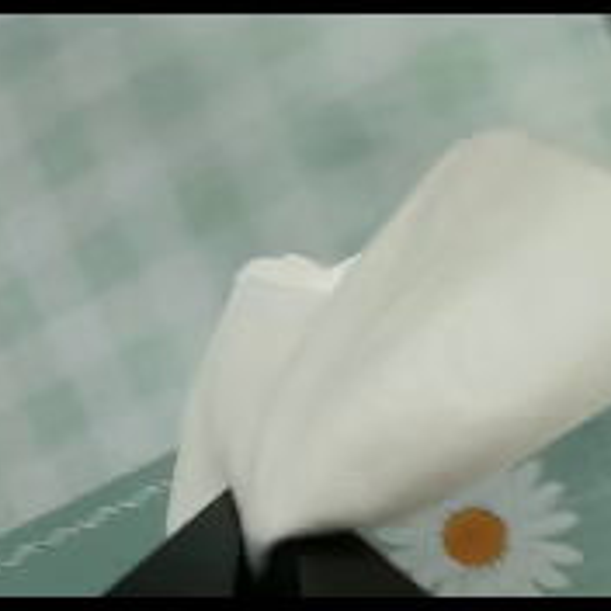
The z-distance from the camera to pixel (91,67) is 54.4 cm.
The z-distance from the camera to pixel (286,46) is 52.1 cm.
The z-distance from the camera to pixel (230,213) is 52.9 cm.
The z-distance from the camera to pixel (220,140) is 52.8 cm.
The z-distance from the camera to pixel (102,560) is 55.5 cm.
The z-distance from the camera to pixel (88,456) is 55.4 cm.
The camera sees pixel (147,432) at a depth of 54.5 cm.
